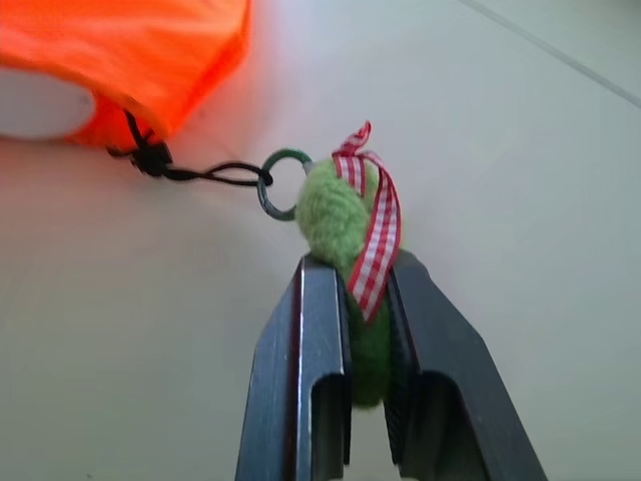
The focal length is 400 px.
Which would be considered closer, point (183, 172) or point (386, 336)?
point (386, 336)

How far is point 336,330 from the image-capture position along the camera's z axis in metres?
0.062

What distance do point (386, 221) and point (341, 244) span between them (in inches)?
0.46

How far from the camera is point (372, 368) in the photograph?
6.8cm

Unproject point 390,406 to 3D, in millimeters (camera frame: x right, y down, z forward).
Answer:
(13, 29, 69)

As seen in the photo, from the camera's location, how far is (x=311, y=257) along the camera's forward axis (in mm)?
80

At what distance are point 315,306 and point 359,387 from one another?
1.7 centimetres

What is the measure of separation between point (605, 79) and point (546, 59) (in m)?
0.037

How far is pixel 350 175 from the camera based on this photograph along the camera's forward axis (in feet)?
0.284

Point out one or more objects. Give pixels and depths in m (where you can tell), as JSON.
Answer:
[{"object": "white tube", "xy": [39, 105]}, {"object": "green fuzzy ball", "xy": [331, 215], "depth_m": 0.080}, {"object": "dark cord", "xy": [215, 173]}]

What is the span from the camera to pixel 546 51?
0.855ft

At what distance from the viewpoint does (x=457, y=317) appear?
66 millimetres

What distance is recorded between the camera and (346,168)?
0.088m

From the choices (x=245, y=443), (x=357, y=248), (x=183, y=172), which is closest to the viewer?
(x=245, y=443)

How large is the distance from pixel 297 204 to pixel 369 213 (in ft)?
0.056

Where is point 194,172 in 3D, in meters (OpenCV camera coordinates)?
(-0.047, -0.026, 0.155)

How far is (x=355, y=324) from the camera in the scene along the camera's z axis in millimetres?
69

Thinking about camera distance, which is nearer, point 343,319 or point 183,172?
point 343,319
